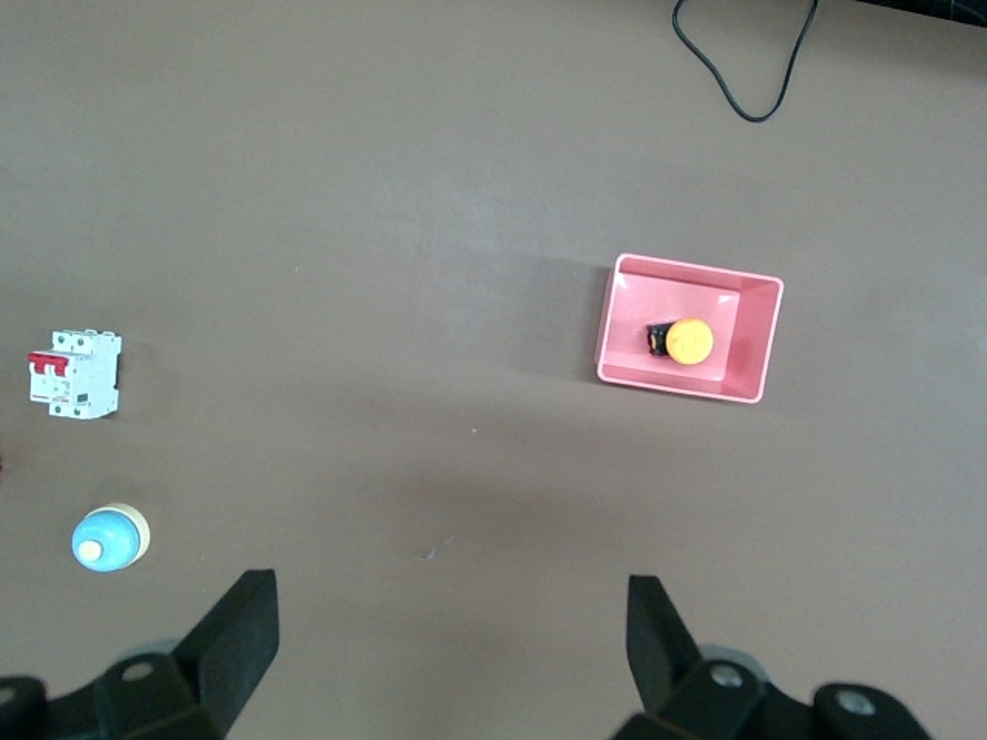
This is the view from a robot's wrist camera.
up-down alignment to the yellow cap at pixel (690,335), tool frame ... 2.0 in up
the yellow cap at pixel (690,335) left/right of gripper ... Right
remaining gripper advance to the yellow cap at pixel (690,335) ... 13.3 in
